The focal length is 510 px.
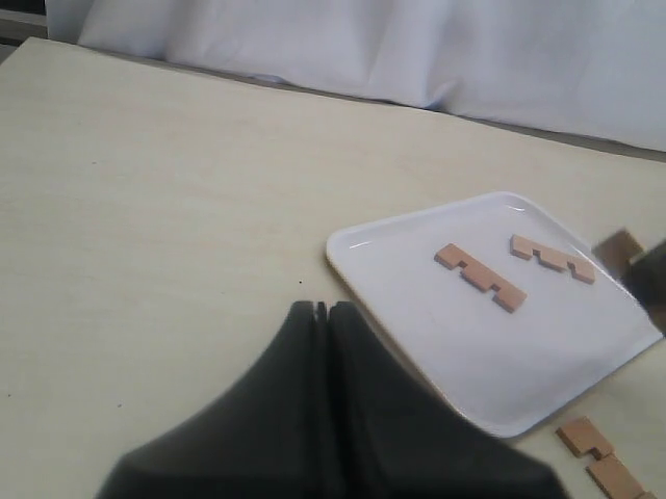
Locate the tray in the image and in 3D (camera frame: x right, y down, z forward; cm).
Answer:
(416, 281), at (6.7, 4.3, 40.1)

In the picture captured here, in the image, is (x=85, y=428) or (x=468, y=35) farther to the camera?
(x=468, y=35)

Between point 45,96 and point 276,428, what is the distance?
0.550 m

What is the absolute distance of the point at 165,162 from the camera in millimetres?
466

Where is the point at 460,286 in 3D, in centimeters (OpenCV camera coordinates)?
(10.3, 4.8, 40.9)

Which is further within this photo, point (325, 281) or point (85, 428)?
point (325, 281)

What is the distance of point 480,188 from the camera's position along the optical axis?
1.808 feet

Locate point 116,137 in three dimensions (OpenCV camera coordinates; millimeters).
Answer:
(-201, -83, 482)

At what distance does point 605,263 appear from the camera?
474mm

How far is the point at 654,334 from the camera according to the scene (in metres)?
0.407

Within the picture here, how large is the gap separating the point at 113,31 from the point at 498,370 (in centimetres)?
55.8

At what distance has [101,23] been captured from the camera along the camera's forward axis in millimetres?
605

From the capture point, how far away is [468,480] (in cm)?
5.2

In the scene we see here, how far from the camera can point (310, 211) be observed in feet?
1.487

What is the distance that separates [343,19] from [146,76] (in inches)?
9.41

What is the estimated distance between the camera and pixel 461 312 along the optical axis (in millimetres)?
385

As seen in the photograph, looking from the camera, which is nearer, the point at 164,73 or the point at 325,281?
the point at 325,281
